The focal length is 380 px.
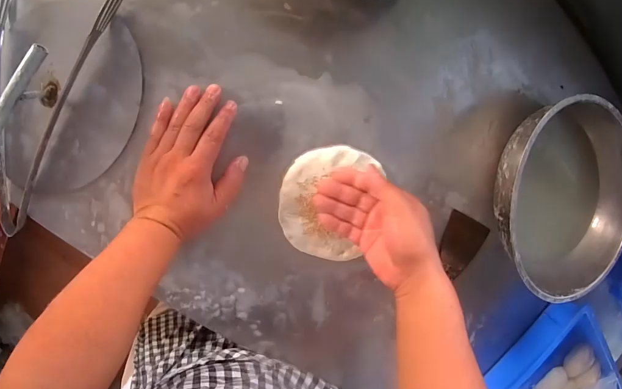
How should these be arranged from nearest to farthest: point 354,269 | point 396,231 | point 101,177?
1. point 396,231
2. point 101,177
3. point 354,269

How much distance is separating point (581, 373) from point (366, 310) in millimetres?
592

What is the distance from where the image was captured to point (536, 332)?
534mm

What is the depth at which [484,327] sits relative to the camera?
1.751 ft

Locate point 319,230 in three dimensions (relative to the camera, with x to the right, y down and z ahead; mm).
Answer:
(10, 42, 441)

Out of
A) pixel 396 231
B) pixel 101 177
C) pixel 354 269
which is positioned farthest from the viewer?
pixel 354 269

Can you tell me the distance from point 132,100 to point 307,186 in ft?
0.731

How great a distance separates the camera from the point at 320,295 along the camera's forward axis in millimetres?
477

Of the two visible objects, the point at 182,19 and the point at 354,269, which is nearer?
the point at 182,19

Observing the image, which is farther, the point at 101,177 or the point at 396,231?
the point at 101,177

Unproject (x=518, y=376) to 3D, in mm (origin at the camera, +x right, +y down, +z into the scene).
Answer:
(347, 276, 491)

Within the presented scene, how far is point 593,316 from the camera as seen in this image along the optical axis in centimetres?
48.6

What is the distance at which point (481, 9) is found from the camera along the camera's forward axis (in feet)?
1.413

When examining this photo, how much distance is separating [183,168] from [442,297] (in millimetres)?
294

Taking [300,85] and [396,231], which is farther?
[300,85]

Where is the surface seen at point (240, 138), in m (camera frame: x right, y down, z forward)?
(-0.079, -0.065, 0.421)

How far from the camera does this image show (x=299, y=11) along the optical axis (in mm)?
395

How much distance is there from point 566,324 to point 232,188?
555 mm

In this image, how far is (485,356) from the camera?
54.3 centimetres

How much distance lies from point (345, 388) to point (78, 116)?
1.781ft

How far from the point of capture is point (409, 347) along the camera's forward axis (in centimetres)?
35.4

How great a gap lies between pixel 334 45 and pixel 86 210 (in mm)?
356

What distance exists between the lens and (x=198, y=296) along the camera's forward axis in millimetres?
452
